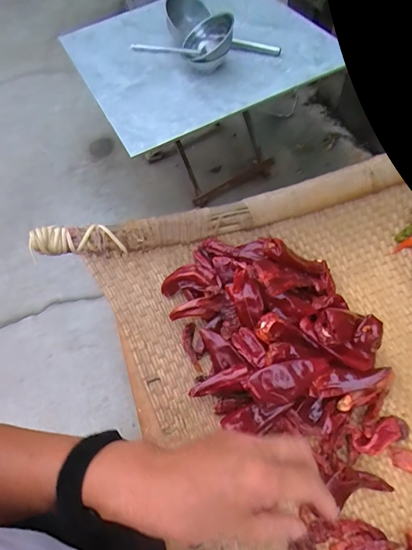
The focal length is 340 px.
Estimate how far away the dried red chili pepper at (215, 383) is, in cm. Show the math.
Edges: (188, 392), (248, 375)
Physical size ≈ 6.8 cm
Size in pixels = sqrt((248 - 188)^2 + (392 - 375)^2) = 62 px
Depth = focal length * physical size / size in pixels = 340 * 6.8 / 62 = 37.3 cm
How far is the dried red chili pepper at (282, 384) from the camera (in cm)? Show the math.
Edges: (248, 391), (329, 366)
Physical size ≈ 8.8 cm
Size in pixels = sqrt((329 - 248)^2 + (391 - 366)^2) = 85 px
Depth = focal length * physical size / size in pixels = 340 * 8.8 / 85 = 35.2 cm
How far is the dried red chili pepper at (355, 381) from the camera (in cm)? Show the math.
Edges: (312, 384), (388, 375)
Physical size ≈ 8.3 cm
Size in pixels = sqrt((388 - 312)^2 + (384 - 375)^2) = 77 px
Depth = focal length * physical size / size in pixels = 340 * 8.3 / 77 = 36.6 cm
